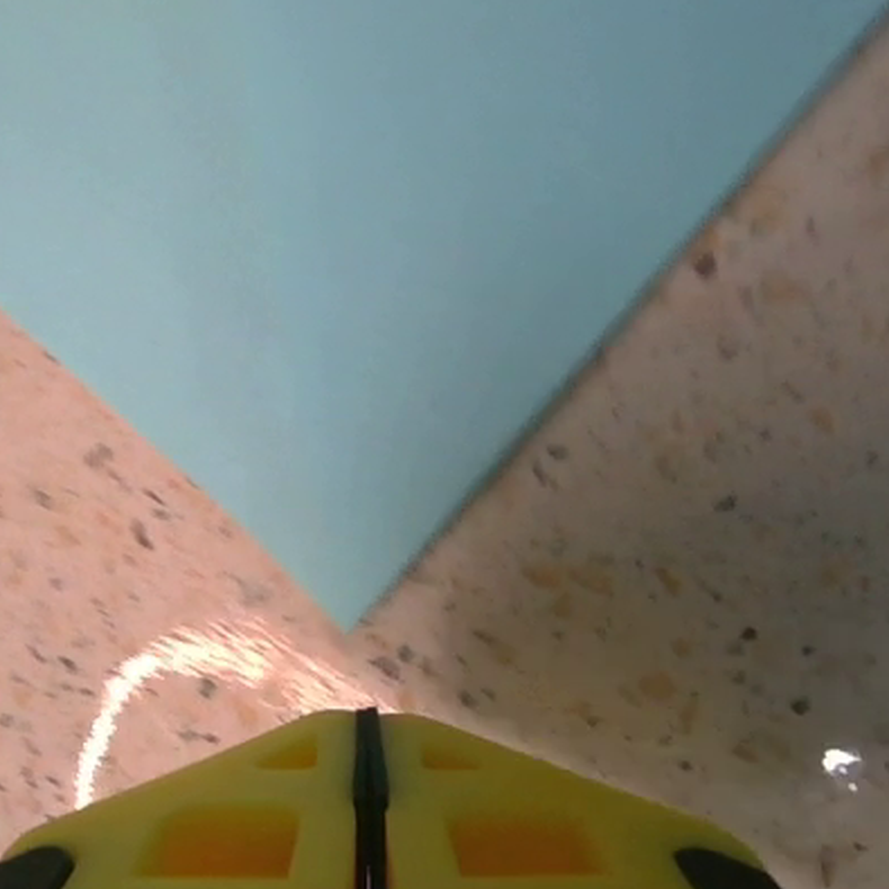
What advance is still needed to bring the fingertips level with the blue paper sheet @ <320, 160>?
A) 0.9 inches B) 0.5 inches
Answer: A
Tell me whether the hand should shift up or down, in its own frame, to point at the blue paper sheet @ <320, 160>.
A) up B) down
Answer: A
